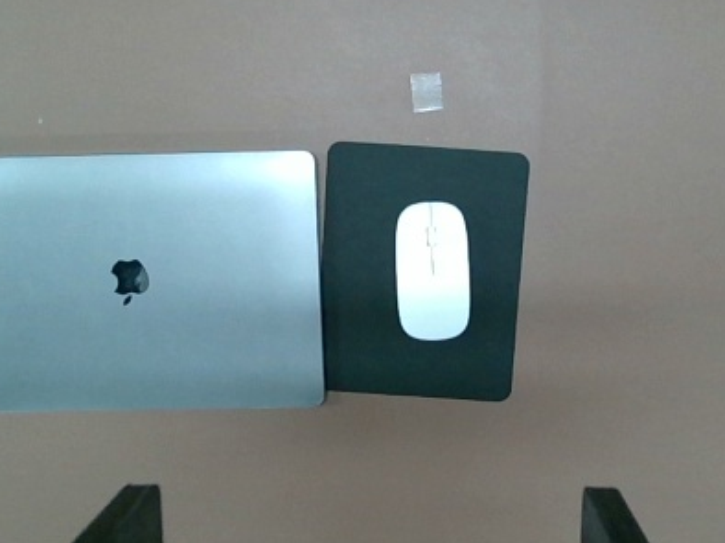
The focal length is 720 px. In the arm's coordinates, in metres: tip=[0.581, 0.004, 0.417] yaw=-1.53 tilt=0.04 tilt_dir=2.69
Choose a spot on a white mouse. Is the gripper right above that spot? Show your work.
White mouse: pixel (433, 269)
Where the gripper would land: (416, 245)
Error right in the picture ≈ 0.013 m
Error up in the picture ≈ -0.020 m
Picture right, in the arm's axes = (cos(yaw), sin(yaw)) = (cos(-1.53), sin(-1.53)) = (0.041, -0.999)
Picture up, in the arm's axes = (-sin(yaw), cos(yaw)) = (0.999, 0.041)
Move = error right * picture right + error up * picture up = 0.013 * (0.041, -0.999) + (-0.020) * (0.999, 0.041) = (-0.019, -0.014) m
Target = tip + move = (0.581, 0.004) + (-0.019, -0.014) = (0.562, -0.010) m
Length of the move = sqrt((-0.019)^2 + (-0.014)^2) = 0.024 m
Lined up (within 0.02 m)? 0.024 >= 0.02, so no
